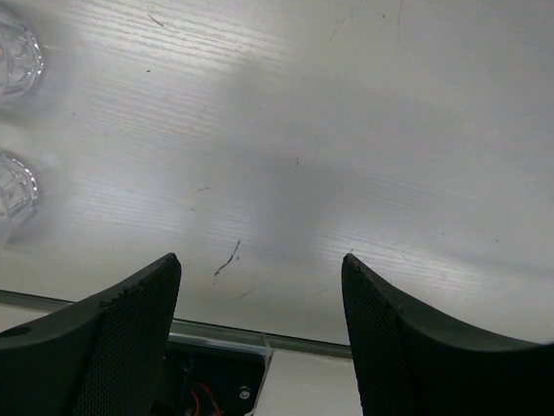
What's the 3D distance the spot at pixel column 197, row 6 to the spot at pixel column 552, row 187? Reply in plain English. Answer: The distance is about 13.2 in.
From where this photo was taken, how far away is the spot at pixel column 270, row 400? Reply in plain English. Answer: Estimated at 15.3 in.
Tell me the distance from the viewpoint to the spot at pixel column 197, row 6. Reply in plain English. Answer: Approximately 10.6 in.
What's the distance to the spot at pixel column 365, row 126 from the camera position? Reply in plain English. Answer: Somewhere near 12.1 in.
